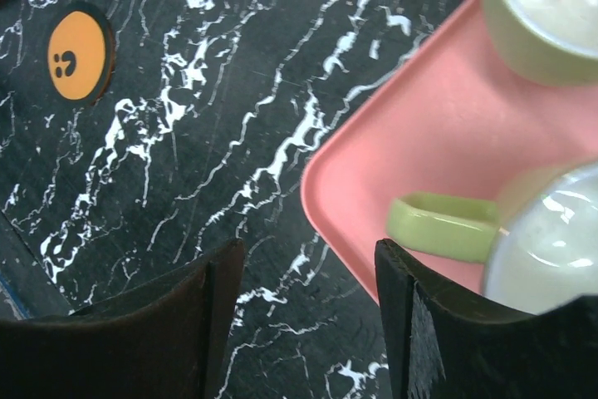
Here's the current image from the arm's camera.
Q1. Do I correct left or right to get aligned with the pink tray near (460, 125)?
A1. right

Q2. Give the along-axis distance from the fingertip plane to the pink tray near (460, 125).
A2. It's 8.4 cm.

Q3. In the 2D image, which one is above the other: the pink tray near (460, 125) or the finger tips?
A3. In the 2D image, the pink tray near (460, 125) is above the finger tips.

